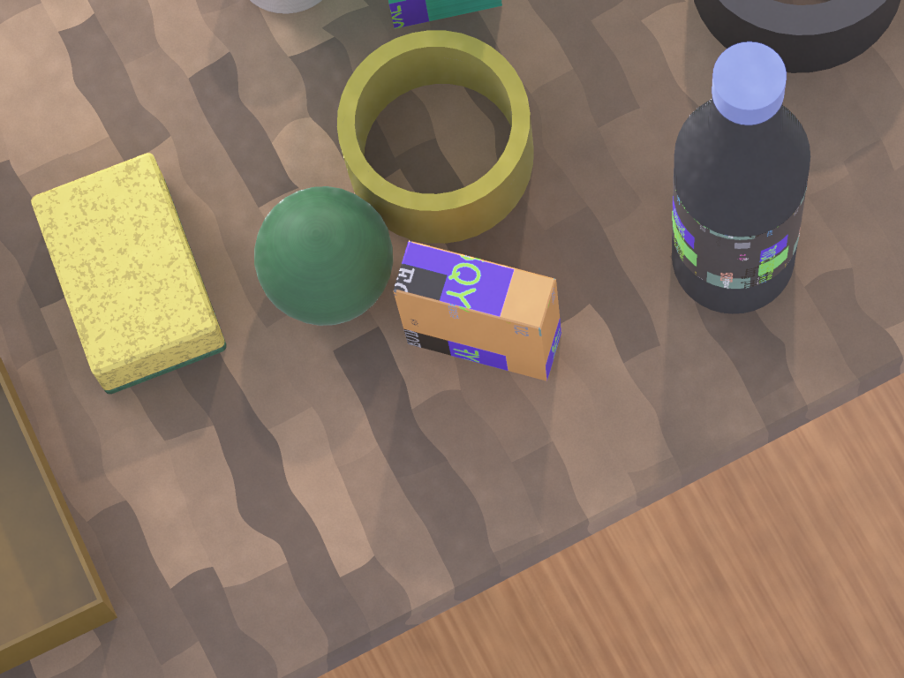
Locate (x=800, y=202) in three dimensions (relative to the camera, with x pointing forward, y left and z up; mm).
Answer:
(1276, -156, 61)

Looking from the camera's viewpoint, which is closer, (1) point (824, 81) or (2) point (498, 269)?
(2) point (498, 269)

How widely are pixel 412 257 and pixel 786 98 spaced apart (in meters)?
0.23

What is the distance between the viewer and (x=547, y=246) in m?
1.40

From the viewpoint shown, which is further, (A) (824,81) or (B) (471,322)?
(A) (824,81)

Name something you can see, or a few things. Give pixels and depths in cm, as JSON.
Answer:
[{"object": "ball", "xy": [323, 255], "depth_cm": 133.7}]

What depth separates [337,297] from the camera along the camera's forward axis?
4.413 feet

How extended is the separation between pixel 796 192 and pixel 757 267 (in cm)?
7.4

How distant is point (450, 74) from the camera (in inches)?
55.74

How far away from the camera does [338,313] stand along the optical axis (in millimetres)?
1355

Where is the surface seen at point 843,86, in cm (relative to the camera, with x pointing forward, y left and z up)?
(141.4, -19.4, 12.5)

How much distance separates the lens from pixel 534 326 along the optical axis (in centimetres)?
129.9

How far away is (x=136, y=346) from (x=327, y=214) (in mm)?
112

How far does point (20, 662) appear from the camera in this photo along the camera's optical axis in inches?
53.29

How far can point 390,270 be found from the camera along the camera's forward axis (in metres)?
1.37

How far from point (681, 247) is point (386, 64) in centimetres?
17.2

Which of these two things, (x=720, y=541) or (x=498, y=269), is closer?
(x=498, y=269)

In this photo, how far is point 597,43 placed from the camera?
1.43 metres
